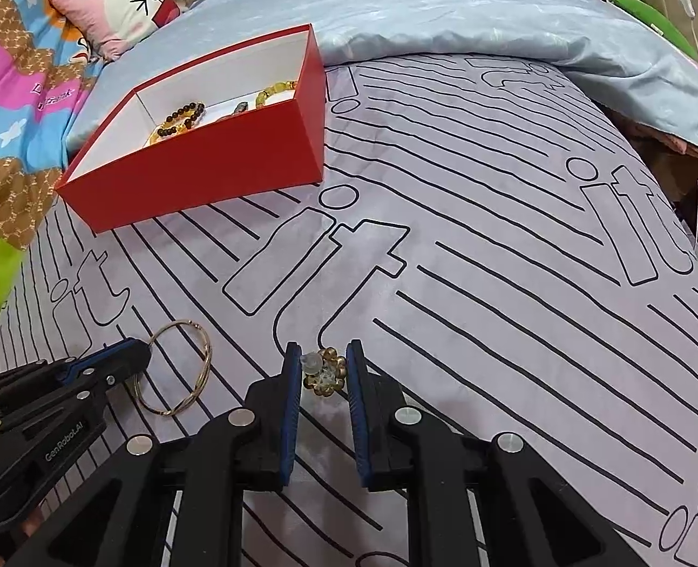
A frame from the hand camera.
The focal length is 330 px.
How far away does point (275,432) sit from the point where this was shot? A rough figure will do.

7 cm

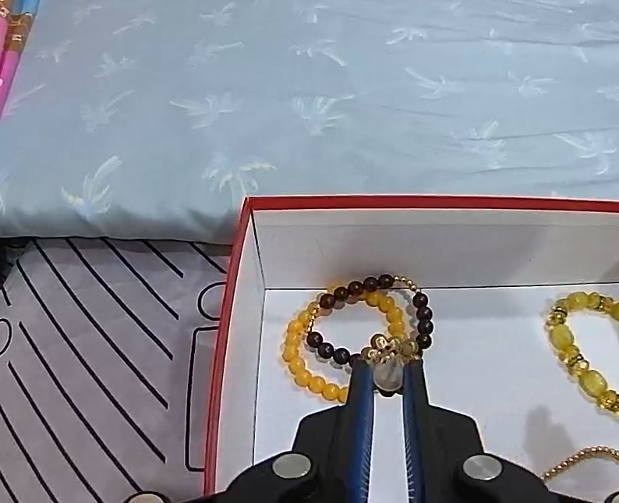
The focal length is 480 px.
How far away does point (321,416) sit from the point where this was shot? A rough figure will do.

10 cm

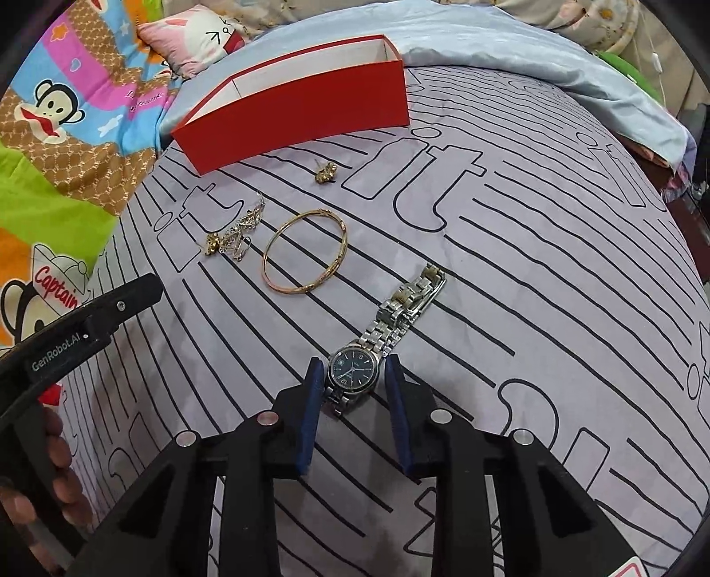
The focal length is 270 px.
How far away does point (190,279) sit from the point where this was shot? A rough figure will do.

18 cm

